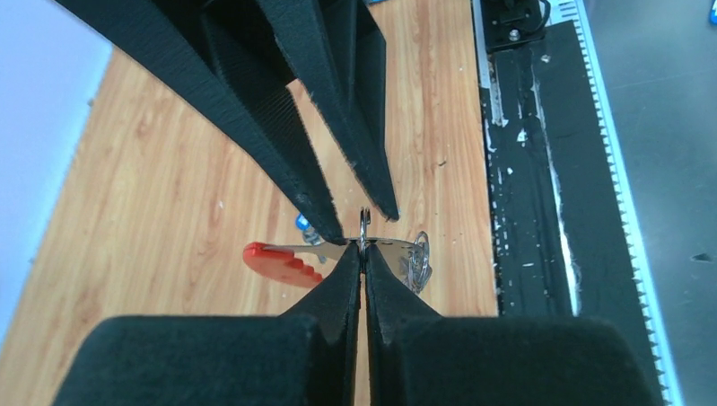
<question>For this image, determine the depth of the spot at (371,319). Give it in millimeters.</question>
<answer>That's 79 millimeters.</answer>
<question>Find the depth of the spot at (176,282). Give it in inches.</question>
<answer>20 inches, roughly.</answer>
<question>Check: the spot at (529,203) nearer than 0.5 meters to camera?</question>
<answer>Yes.</answer>
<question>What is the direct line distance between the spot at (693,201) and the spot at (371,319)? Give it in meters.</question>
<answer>They're about 0.41 meters apart.</answer>
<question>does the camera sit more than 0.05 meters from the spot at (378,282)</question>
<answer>Yes.</answer>
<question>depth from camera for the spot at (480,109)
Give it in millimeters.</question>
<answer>The spot at (480,109) sits about 461 millimeters away.</answer>
